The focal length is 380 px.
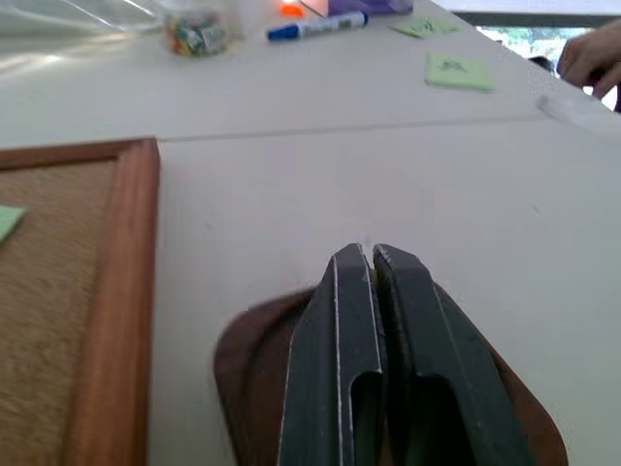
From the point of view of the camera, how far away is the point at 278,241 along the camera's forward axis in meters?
0.180

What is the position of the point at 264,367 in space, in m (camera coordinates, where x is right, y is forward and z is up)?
(-0.013, 0.124, -0.044)

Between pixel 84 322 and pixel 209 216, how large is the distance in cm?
7.6

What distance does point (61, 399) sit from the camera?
0.368 ft

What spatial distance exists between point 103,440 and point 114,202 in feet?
0.350

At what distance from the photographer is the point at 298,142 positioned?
0.813 feet

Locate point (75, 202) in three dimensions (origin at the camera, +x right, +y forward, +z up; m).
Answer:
(-0.108, 0.177, 0.014)

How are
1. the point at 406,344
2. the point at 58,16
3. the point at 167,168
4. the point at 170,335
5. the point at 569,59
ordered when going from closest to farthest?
the point at 406,344 < the point at 170,335 < the point at 167,168 < the point at 58,16 < the point at 569,59

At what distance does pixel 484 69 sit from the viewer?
0.363m

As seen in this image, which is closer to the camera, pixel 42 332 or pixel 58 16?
pixel 42 332

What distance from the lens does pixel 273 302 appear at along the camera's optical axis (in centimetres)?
14.2

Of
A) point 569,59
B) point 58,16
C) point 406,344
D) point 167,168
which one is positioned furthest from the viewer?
point 569,59

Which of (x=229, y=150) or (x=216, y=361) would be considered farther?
(x=229, y=150)

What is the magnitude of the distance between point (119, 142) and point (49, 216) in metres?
0.061

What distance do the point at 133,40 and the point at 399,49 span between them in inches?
10.39

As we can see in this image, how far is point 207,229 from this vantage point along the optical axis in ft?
0.596

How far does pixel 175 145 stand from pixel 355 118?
12.7 centimetres

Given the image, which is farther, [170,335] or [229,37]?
[229,37]

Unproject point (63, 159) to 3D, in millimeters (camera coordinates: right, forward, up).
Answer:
(-127, 199, 38)

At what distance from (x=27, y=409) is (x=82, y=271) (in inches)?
2.08

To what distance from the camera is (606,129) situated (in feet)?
0.948

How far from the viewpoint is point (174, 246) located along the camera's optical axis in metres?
0.173

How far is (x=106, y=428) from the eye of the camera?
0.104 meters
